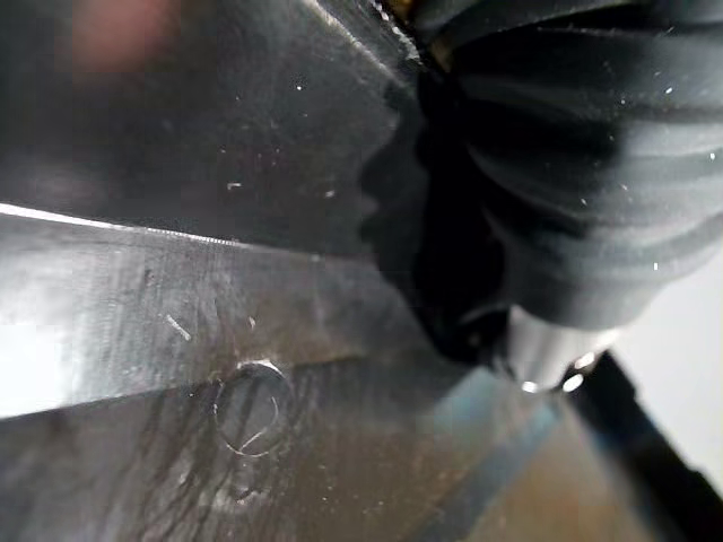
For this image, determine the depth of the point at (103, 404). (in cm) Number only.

5.2

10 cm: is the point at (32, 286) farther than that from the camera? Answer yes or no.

No.

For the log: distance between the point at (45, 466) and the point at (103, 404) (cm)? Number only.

1.0

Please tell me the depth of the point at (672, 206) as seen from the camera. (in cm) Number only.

6.0

